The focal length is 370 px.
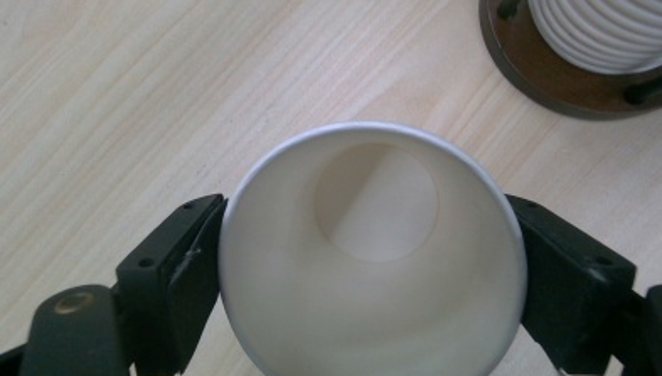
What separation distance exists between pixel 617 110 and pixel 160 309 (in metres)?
0.19

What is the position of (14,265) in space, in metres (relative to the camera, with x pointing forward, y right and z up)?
(0.177, -0.159, -0.039)

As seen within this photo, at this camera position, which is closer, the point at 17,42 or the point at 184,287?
the point at 184,287

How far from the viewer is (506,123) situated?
0.562 feet

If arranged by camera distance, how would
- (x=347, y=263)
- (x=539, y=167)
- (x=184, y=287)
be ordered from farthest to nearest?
(x=539, y=167) > (x=347, y=263) > (x=184, y=287)

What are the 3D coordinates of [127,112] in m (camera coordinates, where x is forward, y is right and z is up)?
(0.180, -0.102, 0.038)

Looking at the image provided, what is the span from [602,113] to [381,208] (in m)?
0.12

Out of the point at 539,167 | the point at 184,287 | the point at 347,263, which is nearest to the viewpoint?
the point at 184,287

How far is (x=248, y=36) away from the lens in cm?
18.0

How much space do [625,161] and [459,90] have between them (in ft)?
0.26

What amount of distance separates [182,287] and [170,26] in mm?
161

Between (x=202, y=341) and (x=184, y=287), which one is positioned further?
(x=202, y=341)

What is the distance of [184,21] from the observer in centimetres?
18.2

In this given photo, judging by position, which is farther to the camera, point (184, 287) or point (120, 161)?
point (120, 161)

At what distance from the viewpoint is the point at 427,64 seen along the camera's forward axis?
175 millimetres

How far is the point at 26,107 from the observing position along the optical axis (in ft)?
0.60

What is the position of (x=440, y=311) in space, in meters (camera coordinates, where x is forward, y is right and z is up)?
(0.090, 0.027, -0.030)

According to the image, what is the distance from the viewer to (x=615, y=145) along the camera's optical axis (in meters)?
0.17

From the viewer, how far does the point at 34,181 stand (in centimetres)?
18.0

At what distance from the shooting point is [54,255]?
17.6 cm

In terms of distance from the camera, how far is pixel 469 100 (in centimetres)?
17.3

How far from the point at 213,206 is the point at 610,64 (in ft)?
0.55

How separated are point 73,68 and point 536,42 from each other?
8.81 inches
